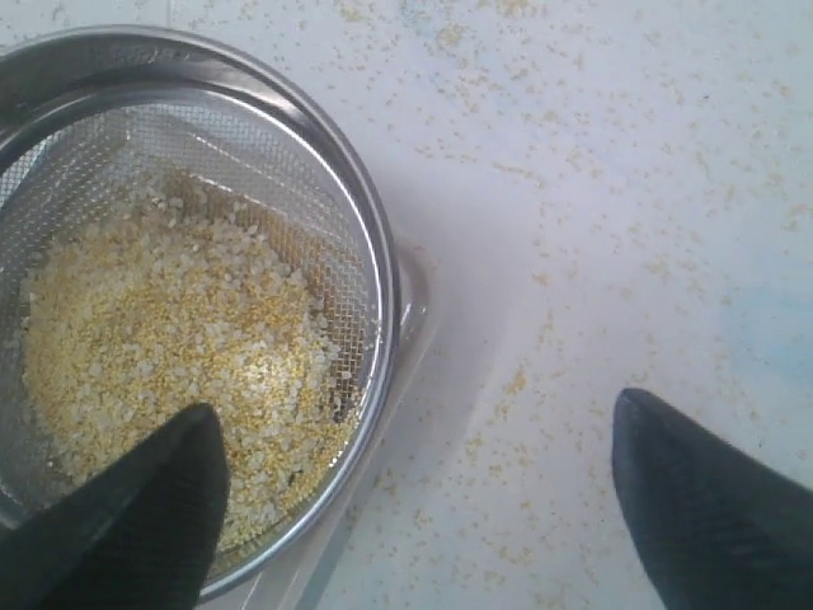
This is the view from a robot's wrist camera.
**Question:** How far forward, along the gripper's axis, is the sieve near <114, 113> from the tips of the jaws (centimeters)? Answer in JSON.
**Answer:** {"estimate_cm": 17.4}

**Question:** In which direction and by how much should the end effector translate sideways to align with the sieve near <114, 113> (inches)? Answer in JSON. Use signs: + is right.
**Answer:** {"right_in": -4.8}

